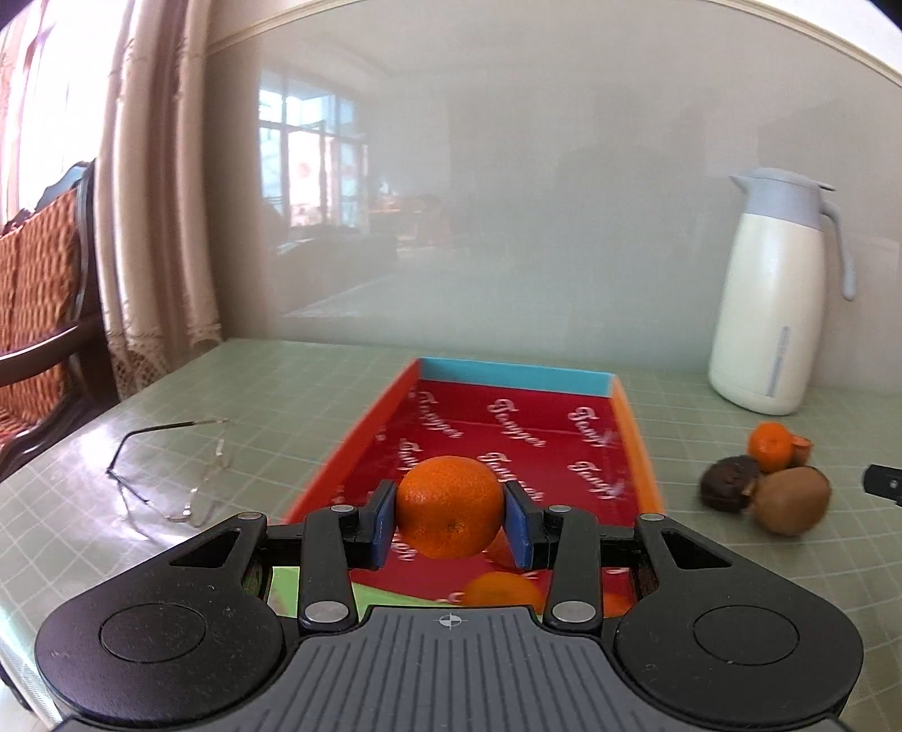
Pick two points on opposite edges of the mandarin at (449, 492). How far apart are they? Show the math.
Real span: about 3.2 cm
Edges: (449, 456), (449, 558)
Span in pixels = 558 - 456 = 102 px
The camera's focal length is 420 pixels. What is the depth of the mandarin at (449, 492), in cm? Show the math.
Depth = focal length * real span / span in pixels = 420 * 3.2 / 102 = 13.2 cm
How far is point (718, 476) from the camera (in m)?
0.242
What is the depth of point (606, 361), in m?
0.516
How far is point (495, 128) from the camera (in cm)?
43.8
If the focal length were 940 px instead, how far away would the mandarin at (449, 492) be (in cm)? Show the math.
Depth = focal length * real span / span in pixels = 940 * 3.2 / 102 = 29.5 cm
